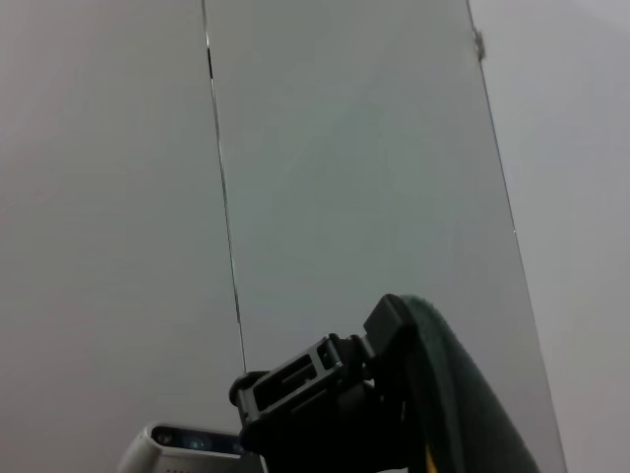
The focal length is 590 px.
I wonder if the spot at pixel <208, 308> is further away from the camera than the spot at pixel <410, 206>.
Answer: no
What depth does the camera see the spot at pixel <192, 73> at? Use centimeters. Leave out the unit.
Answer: 77.3
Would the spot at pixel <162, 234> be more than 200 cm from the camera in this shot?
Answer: no
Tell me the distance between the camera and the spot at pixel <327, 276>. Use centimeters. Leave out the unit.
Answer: 73.1
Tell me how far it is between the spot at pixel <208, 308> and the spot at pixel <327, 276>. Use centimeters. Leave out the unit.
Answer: 14.8
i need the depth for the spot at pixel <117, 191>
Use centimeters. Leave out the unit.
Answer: 70.5
